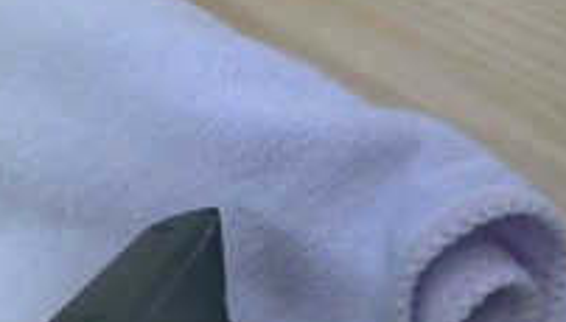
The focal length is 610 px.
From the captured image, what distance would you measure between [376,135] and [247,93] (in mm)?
42

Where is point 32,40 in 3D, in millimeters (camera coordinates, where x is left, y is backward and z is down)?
(71, -194, -34)

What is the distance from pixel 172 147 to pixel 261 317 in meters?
0.053

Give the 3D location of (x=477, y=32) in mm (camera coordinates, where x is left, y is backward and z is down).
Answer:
(-53, -162, -35)

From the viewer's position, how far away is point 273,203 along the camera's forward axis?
5.05 inches

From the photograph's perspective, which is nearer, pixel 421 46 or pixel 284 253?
pixel 284 253

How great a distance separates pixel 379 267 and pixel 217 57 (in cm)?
9.0

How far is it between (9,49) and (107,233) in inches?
3.01

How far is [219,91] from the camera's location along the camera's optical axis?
15.8cm

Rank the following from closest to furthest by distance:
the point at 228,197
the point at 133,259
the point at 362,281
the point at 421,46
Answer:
the point at 133,259
the point at 362,281
the point at 228,197
the point at 421,46

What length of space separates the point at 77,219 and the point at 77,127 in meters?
0.027

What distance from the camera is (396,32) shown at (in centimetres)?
17.1

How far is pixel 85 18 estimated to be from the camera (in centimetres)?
19.1

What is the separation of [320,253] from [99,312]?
0.171ft

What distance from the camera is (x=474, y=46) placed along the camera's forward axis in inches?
6.29

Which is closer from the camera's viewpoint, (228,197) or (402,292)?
(402,292)

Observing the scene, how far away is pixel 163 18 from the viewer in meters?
0.185

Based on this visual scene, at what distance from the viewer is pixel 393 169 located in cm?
11.8

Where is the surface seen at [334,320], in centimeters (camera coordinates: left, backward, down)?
(-0.9, -10.7, 2.8)

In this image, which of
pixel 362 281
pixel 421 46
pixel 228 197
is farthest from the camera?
pixel 421 46

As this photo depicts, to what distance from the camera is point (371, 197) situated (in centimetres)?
11.7

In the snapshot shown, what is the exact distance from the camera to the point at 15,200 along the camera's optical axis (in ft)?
0.562

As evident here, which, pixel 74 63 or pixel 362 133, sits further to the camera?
pixel 74 63
